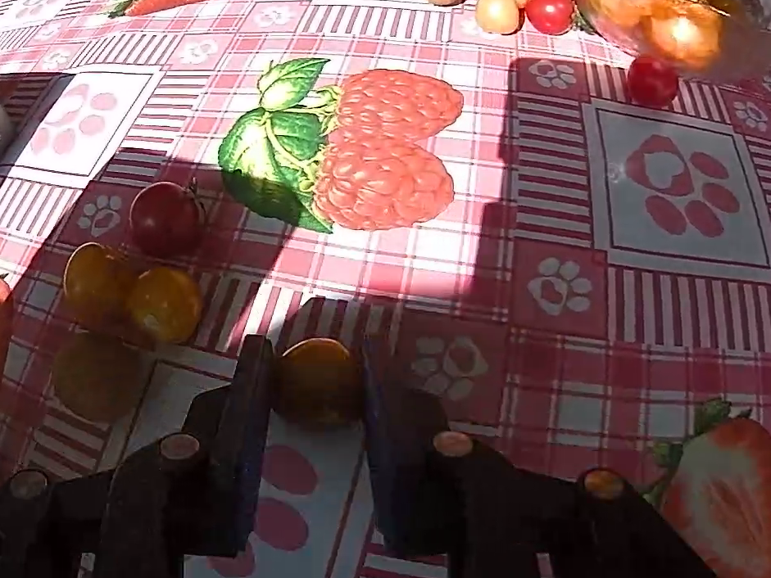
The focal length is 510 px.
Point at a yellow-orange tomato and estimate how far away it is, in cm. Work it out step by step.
Pixel: (319, 382)
Endpoints: (319, 337), (319, 429)
Size in the image = 429 - 337 = 92 px
Physical size ~ 2.2 cm
Distance = focal length * physical size / size in the image = 510 * 2.2 / 92 = 12.2 cm
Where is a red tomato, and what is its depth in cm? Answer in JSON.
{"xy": [163, 219], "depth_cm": 14.4}
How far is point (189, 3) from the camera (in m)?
0.246
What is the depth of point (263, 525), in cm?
10.7
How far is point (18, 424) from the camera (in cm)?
13.1
